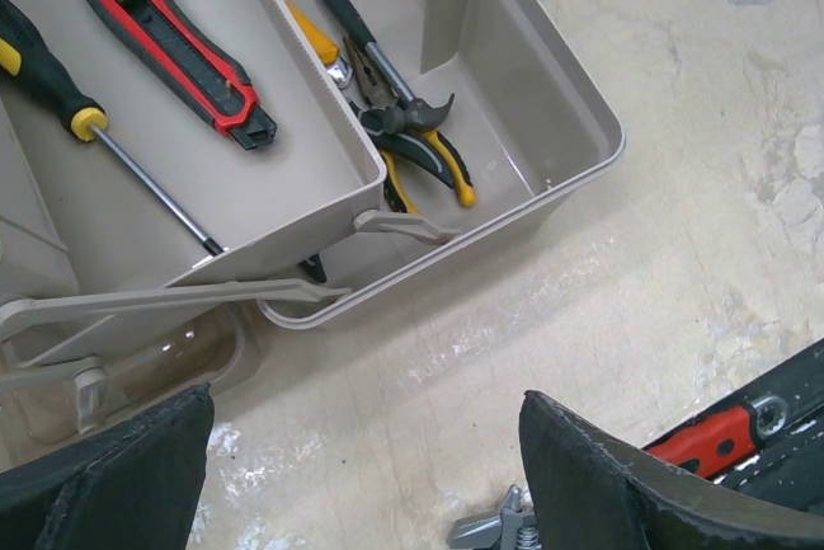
1. Suppose you drive the end effector forward by 30 cm. Would you still come up short of the screwdriver at (x=15, y=50)?
1) No 2) Yes
1)
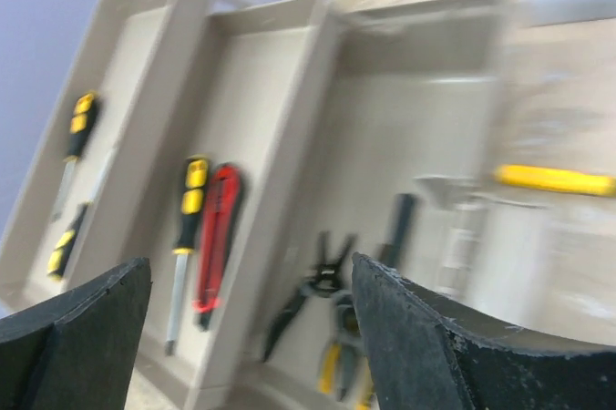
2. Suppose you drive the end effector forward by 33 cm. Would you still come up short of the black-and-yellow screwdriver at (x=63, y=250)?
1) No 2) Yes
1)
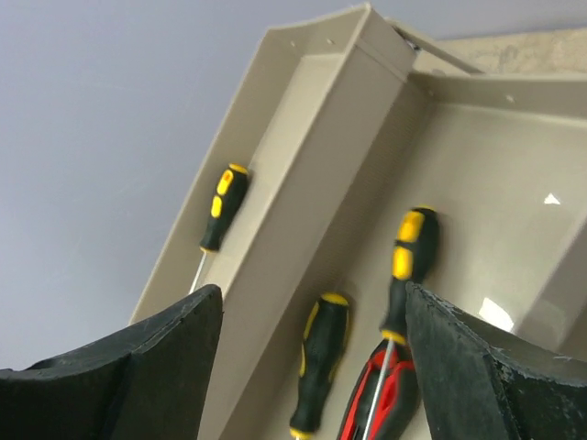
3. Suppose you drive the end effector forward by 10 cm. Would you still come up short of the toolbox at (x=370, y=132)?
1) No 2) Yes
2)
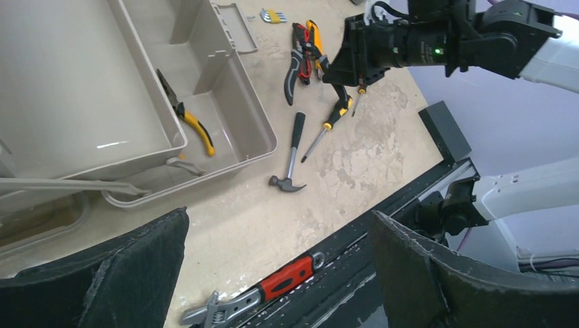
4. Suppose you drive the end effector forward by 10 cm. Would you still come up short of the small hammer?
1) Yes 2) No
1)
